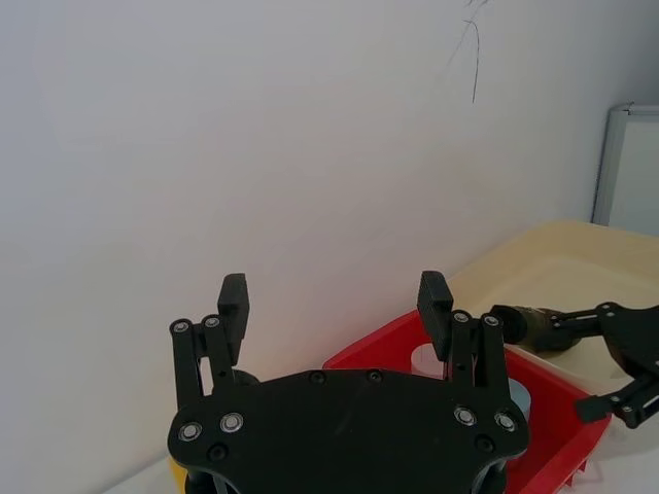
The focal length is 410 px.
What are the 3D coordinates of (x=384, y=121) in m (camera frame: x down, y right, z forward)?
(-0.166, 0.069, 0.518)

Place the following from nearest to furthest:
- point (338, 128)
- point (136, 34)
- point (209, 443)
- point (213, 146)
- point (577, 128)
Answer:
point (209, 443) < point (136, 34) < point (213, 146) < point (338, 128) < point (577, 128)

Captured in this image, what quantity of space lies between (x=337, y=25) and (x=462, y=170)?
0.296m

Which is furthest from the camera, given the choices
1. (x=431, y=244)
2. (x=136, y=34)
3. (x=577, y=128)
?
(x=577, y=128)

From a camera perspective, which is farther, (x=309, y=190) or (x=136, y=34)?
(x=309, y=190)

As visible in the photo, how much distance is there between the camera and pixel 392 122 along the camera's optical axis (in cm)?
52.6

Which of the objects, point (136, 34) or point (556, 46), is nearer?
point (136, 34)

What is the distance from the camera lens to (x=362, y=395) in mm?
108

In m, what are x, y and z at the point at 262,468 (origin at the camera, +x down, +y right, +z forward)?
(0.049, -0.015, 0.092)

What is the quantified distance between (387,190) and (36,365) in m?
0.442

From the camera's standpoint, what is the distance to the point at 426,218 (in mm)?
616

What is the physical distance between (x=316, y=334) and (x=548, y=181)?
0.546 m

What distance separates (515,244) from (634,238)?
0.575 feet

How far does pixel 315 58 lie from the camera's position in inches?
17.41

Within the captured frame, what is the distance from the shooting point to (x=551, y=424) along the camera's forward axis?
16.39 inches

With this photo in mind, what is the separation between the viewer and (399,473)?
8.9 centimetres

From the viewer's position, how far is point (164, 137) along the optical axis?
383 mm

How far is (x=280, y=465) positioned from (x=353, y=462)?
17 millimetres

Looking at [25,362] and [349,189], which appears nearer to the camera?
[25,362]

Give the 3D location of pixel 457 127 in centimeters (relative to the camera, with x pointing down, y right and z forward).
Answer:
(-18.3, 18.7, 59.4)

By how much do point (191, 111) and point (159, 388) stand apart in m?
0.305

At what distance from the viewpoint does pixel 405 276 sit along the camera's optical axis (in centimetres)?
62.5

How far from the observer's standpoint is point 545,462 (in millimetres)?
399
